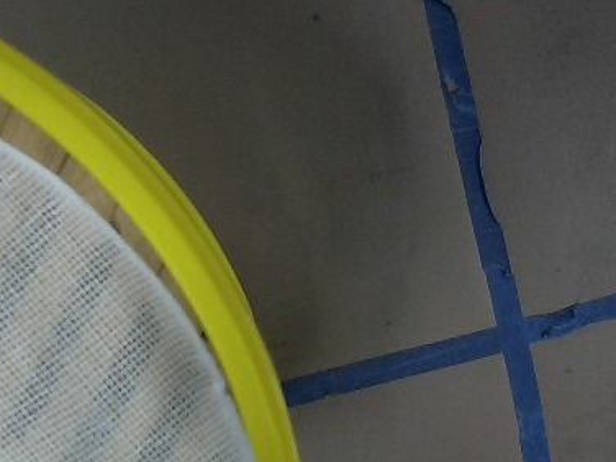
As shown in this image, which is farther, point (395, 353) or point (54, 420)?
point (395, 353)

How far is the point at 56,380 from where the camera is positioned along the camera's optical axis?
157 millimetres

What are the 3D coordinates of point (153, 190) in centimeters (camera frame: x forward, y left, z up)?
(12.1, 2.5, 0.7)

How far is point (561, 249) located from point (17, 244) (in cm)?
20.1

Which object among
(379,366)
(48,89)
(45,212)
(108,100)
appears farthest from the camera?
(379,366)

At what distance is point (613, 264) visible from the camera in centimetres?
28.7

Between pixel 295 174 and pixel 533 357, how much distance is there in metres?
0.11

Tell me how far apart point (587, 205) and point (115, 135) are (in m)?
0.21

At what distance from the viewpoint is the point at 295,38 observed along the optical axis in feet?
0.87

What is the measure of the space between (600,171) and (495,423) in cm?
9.9

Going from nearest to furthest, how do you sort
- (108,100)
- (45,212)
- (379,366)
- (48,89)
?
(48,89), (45,212), (108,100), (379,366)

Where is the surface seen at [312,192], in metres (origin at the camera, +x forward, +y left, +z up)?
(0.269, -0.001, 0.014)

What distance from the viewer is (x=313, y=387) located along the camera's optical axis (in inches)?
10.77

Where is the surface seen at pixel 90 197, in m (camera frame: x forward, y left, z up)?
(0.146, 0.043, 0.007)

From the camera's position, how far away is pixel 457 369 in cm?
28.1

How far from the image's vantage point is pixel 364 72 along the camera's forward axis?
26.8 cm

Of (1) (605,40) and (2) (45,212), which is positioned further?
(1) (605,40)

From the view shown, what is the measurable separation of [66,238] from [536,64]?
0.626 feet

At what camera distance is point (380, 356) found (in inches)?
10.88

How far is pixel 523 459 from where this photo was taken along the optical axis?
287mm

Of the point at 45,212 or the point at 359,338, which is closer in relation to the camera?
the point at 45,212

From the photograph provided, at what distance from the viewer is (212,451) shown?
6.14 inches
